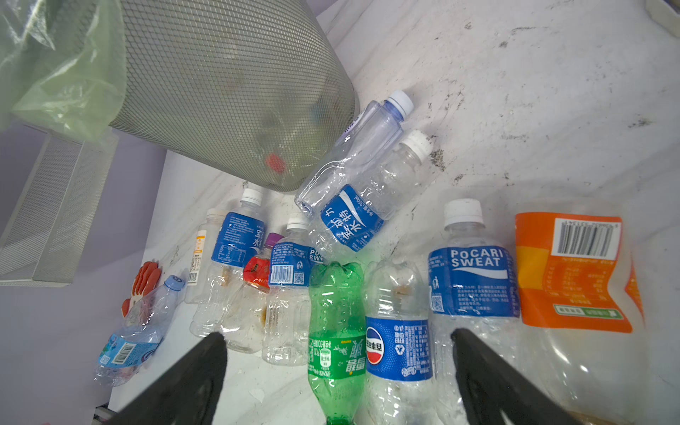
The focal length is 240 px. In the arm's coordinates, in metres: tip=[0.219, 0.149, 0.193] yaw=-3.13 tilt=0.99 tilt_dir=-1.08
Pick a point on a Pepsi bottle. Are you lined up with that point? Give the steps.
Pepsi bottle: at (399, 345)
Where the gripper would land if lowered vertically: (428, 320)
Error right in the picture ≈ -0.020 m
Error up in the picture ≈ -0.017 m
Picture right, in the arm's axes = (cos(yaw), sin(yaw)) = (cos(-3.13), sin(-3.13)) = (-1.000, -0.012)
Picture up, in the arm's axes = (-sin(yaw), cos(yaw)) = (0.012, -1.000)
Move = error right × picture right + error up × picture up = -0.020 × (-1.000, -0.012) + (-0.017) × (0.012, -1.000) = (0.020, 0.017) m
Goal = tip + move = (0.219, 0.149) + (0.020, 0.017) = (0.239, 0.166) m
Length of the move = √(0.020² + 0.017²) = 0.026 m
Lined up (within 0.02 m)? 0.026 ≥ 0.02, so no
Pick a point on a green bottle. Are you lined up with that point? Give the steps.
Green bottle: at (336, 331)
Where the gripper would land if lowered vertically: (428, 320)
Error right in the picture ≈ -0.081 m
Error up in the picture ≈ -0.010 m
Picture right, in the arm's axes = (cos(yaw), sin(yaw)) = (cos(-3.13), sin(-3.13)) = (-1.000, -0.012)
Picture up, in the arm's axes = (-sin(yaw), cos(yaw)) = (0.012, -1.000)
Move = error right × picture right + error up × picture up = -0.081 × (-1.000, -0.012) + (-0.010) × (0.012, -1.000) = (0.081, 0.011) m
Goal = tip + move = (0.219, 0.149) + (0.081, 0.011) = (0.300, 0.160) m
Length of the move = √(0.081² + 0.011²) = 0.082 m
Lined up (within 0.02 m)? 0.082 ≥ 0.02, so no
